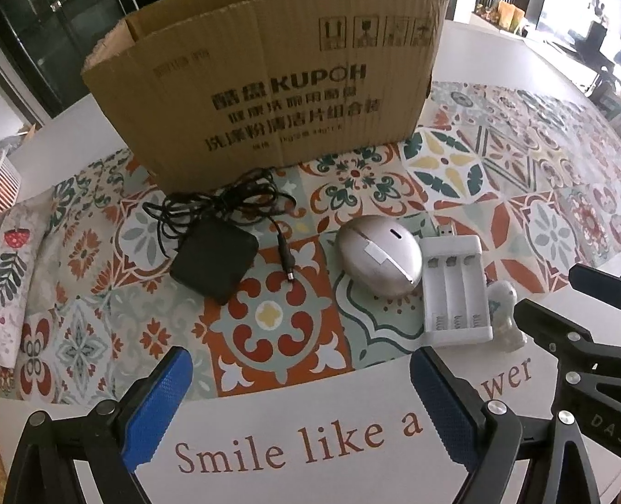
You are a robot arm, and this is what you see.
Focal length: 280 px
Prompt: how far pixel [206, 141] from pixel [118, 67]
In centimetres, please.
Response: 8.6 cm

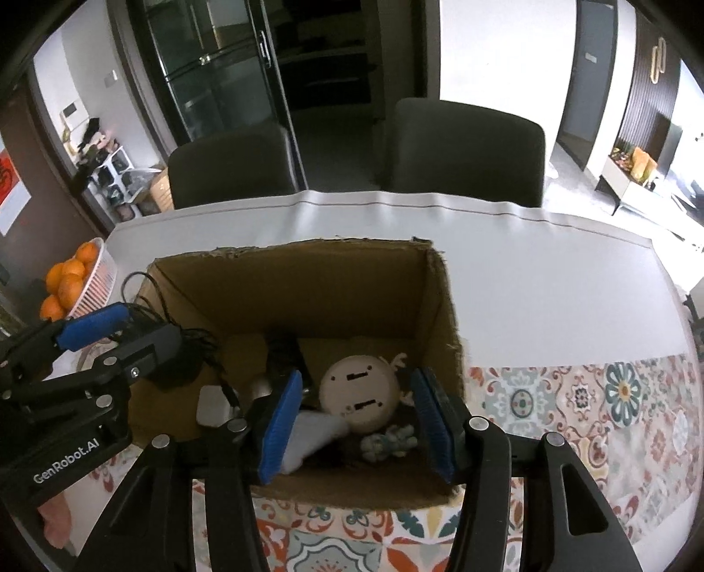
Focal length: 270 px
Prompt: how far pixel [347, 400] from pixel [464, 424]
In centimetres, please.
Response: 15.4 cm

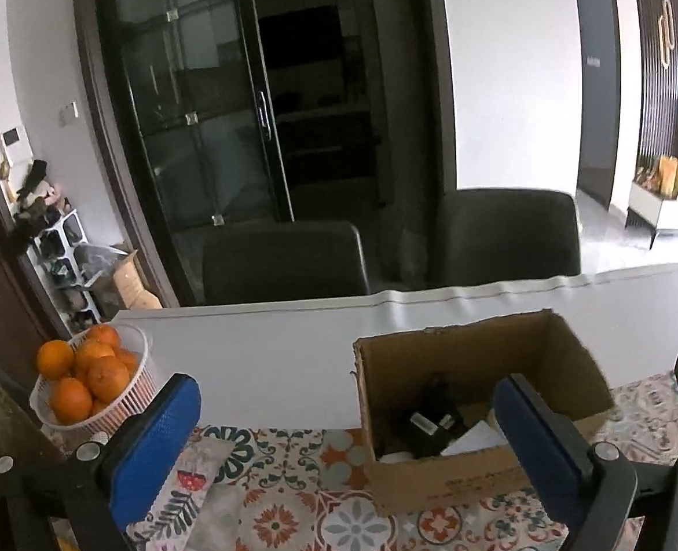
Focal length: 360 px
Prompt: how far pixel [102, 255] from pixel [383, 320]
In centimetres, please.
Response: 156.0 cm

